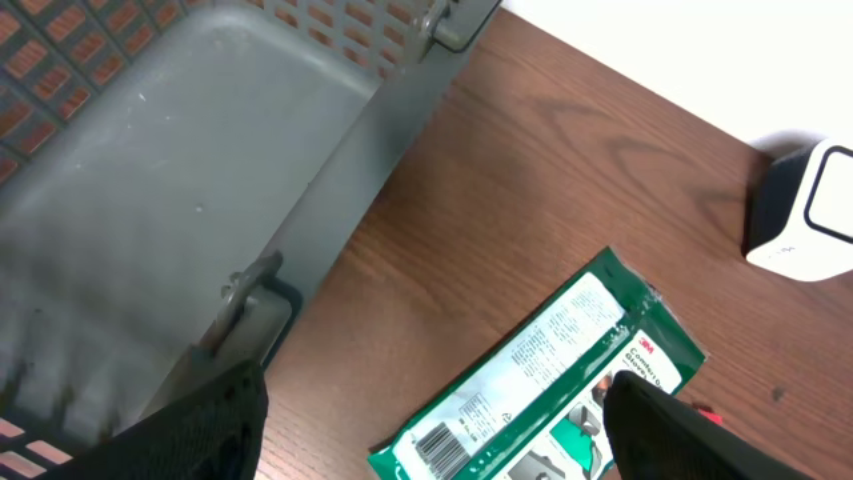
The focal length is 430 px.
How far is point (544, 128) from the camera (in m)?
0.467
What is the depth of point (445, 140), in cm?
44.2
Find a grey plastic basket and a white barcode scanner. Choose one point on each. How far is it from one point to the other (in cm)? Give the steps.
Grey plastic basket: at (211, 127), depth: about 38.0 cm
White barcode scanner: at (801, 228), depth: about 41.0 cm
Offset in the image plane: about 55.6 cm
Depth offset = 41.0 - 38.0 = 3.0 cm
Distance = sqrt(offset in the image plane^2 + depth offset^2) = sqrt(55.6^2 + 3.0^2) = 55.7 cm
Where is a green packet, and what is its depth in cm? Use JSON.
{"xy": [511, 427], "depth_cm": 35.6}
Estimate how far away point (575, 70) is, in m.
0.499
